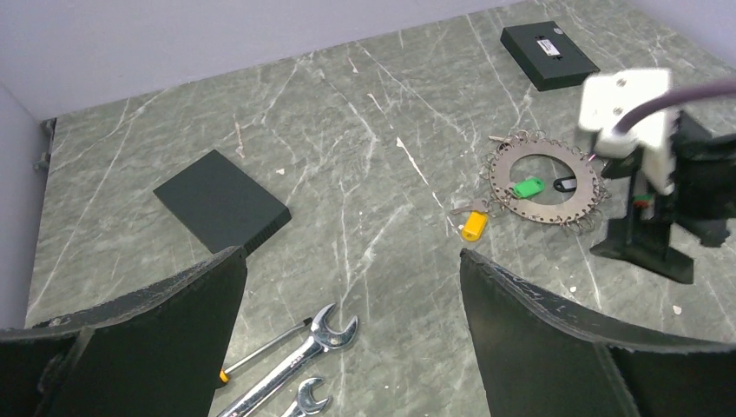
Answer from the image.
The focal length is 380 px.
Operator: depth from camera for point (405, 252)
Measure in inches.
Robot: Roughly 17.8 inches.
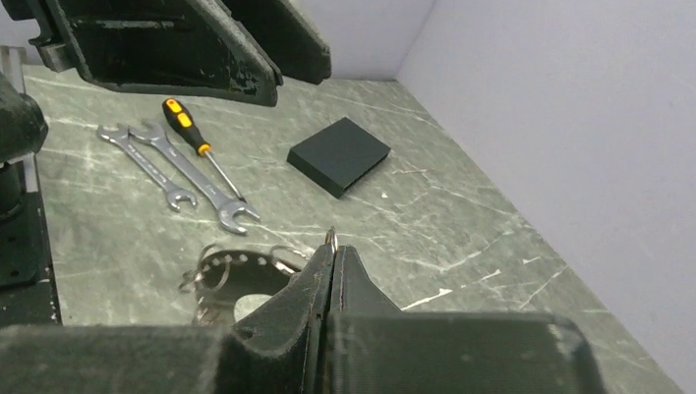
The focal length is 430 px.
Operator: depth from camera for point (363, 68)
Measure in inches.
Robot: Roughly 37.1 inches.
